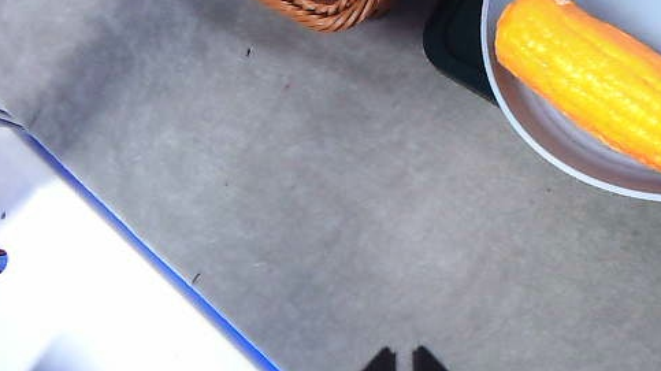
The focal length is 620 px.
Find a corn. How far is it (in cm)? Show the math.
Position in the image: (646, 108)
Endpoints: (600, 138), (655, 52)
Apparent span = √((655 - 600)² + (138 - 52)²) = 102 px
Real span ≈ 4.5 cm
Depth = focal length × real span / apparent span = 620 × 4.5 / 102 = 27.4 cm
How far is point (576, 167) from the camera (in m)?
0.30
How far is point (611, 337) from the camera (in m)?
0.30
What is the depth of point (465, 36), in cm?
36.1
